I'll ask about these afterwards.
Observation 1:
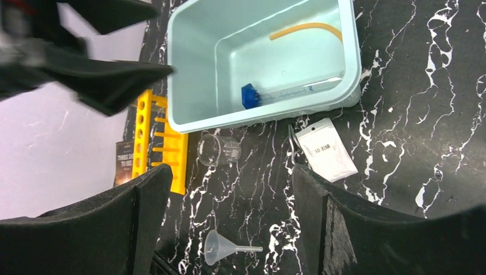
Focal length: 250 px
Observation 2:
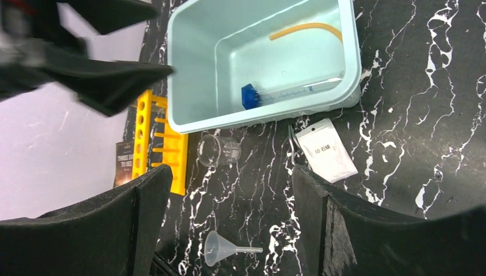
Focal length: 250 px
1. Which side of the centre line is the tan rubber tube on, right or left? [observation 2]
Right
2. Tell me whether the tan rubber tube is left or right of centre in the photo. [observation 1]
Right
